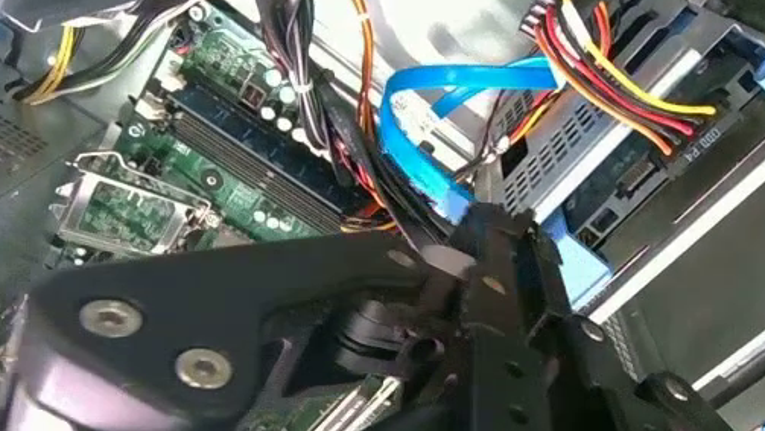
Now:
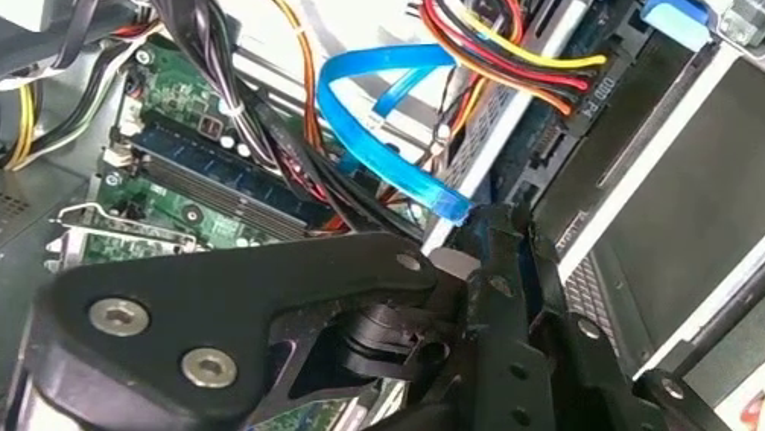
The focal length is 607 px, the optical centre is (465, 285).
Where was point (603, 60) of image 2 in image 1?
[712, 111]
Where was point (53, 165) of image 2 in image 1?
[74, 106]
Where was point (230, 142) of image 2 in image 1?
[271, 114]
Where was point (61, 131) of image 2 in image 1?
[92, 74]
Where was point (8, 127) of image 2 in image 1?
[28, 58]
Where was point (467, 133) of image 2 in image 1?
[531, 149]
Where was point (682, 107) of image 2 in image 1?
out of view
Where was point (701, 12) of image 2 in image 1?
out of view
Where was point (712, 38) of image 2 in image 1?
out of view
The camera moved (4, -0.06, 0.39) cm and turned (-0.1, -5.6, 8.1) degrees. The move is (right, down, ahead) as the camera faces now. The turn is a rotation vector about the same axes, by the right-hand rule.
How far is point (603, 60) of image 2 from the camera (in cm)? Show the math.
In image 1: (712, 111)
Lens distortion: small
With the camera's turn undone = (712, 111) rotated by (0.1, 5.6, -8.1) degrees = (755, 63)
Disparity in x = 755 - 603 = 152 px
Pixels from centre = 755 - 465 = 290 px
Depth = (focal length * move right - pixels from centre * move ahead) / disparity = (607 * 4 - 290 * 0.39) / 152 = (2428 - 113.1) / 152 = 2314.9 / 152 = 15.2 cm
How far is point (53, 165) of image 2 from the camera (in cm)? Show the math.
In image 1: (74, 106)
Lens distortion: small
With the camera's turn undone = (74, 106) rotated by (0.1, 5.6, -8.1) degrees = (133, 165)
Disparity in x = 133 - 53 = 80 px
Pixels from centre = 133 - 465 = -332 px
Depth = (focal length * move right - pixels from centre * move ahead) / disparity = (607 * 4 - (-332) * 0.39) / 80 = (2428 - (-129.48)) / 80 = 2557.48 / 80 = 32.0 cm
